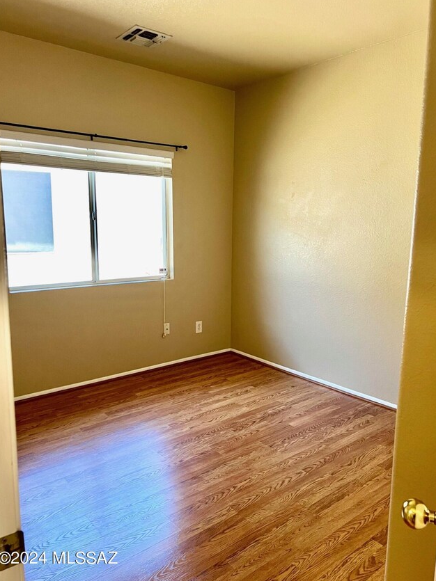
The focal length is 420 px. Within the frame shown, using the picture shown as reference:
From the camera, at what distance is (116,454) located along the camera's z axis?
2532 mm

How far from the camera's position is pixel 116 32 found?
2830 mm

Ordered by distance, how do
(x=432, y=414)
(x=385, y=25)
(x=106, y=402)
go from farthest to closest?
(x=106, y=402), (x=385, y=25), (x=432, y=414)

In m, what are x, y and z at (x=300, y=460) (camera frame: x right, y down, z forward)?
(0.48, 0.99, 2.46)

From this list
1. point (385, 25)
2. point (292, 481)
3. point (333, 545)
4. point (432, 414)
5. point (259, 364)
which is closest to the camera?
point (432, 414)

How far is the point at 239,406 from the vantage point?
3.19 m

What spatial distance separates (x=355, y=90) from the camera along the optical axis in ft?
10.3

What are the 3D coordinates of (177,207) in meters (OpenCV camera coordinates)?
(-0.38, -0.77, 3.88)

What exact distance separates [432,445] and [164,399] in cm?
270

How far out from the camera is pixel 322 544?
1.82 meters

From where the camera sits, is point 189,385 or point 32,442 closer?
point 32,442

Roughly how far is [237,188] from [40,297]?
215 cm

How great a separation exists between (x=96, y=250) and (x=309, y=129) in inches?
80.0

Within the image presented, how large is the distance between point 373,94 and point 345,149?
0.42 meters

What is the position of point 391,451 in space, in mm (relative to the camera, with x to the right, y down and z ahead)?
(1053, 983, 2564)

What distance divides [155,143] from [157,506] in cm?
281

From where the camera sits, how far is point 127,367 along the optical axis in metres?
3.79

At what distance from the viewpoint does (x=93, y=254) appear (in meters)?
3.48

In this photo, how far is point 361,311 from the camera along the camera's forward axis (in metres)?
3.28

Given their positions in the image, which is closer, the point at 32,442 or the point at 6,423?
the point at 6,423

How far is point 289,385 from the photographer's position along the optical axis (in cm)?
361

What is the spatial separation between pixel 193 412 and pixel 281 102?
2722mm
